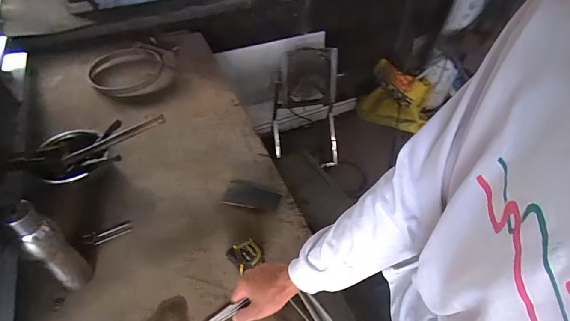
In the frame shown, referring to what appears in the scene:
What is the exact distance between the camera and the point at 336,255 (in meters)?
0.49

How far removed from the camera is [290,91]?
5.681 ft

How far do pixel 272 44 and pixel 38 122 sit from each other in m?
1.19

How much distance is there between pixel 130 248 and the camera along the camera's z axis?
74.3 cm

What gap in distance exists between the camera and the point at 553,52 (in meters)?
0.23

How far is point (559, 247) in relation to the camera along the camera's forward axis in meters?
0.22

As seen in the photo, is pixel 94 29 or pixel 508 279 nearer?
pixel 508 279

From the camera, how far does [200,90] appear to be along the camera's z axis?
1.15 meters

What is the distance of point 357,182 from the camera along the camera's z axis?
1882 millimetres

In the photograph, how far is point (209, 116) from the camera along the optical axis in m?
1.07

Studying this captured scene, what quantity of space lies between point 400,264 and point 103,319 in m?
0.56

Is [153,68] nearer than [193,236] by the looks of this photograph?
No

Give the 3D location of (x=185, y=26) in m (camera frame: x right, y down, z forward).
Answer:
(-0.497, -0.668, 1.680)

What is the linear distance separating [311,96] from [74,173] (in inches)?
50.65

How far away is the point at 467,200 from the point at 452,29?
92.57 inches

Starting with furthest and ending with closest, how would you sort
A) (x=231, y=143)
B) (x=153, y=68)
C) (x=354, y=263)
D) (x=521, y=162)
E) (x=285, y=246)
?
(x=153, y=68) > (x=231, y=143) > (x=285, y=246) > (x=354, y=263) > (x=521, y=162)

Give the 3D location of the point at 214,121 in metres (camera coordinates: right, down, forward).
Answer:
(-0.221, -0.123, 1.062)

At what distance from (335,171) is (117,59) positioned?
1.20 metres

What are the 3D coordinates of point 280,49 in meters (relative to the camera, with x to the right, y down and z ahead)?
(-0.028, -0.642, 1.952)

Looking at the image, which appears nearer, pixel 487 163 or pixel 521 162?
pixel 521 162

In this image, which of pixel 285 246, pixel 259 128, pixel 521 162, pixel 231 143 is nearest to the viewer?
pixel 521 162

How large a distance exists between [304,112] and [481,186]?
1.88 meters

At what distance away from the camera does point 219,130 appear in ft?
3.40
